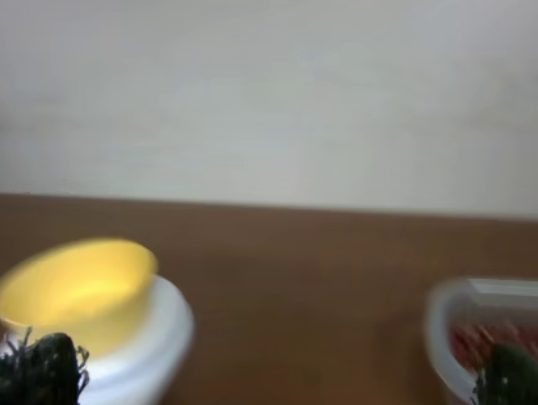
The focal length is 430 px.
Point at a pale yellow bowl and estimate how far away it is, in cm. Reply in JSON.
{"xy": [74, 291], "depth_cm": 38.7}
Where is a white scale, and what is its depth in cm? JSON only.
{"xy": [133, 374], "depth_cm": 32.2}
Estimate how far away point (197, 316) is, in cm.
42.3
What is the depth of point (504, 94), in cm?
52.9
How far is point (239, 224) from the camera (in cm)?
61.1
